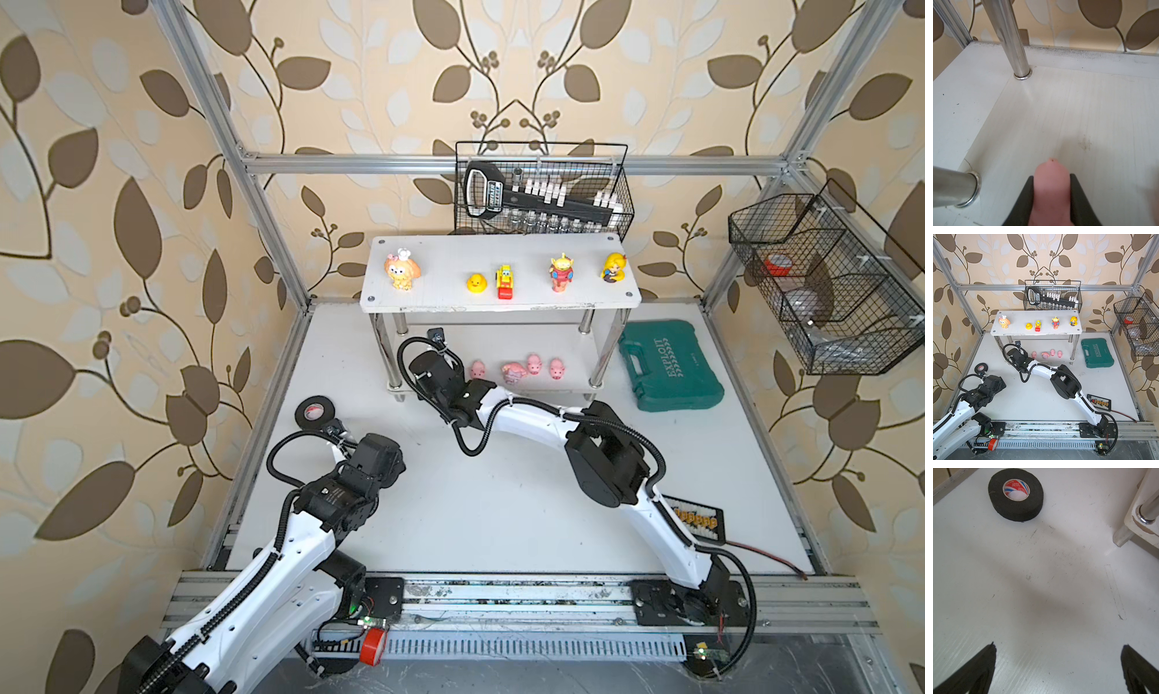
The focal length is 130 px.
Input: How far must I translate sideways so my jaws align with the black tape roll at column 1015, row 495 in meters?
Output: 0.078 metres left, more or less.
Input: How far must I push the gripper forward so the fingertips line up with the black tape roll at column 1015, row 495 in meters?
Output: That'd be 0.207 metres.
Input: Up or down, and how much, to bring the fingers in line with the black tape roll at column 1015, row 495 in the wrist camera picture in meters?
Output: Jog 0.114 metres up.
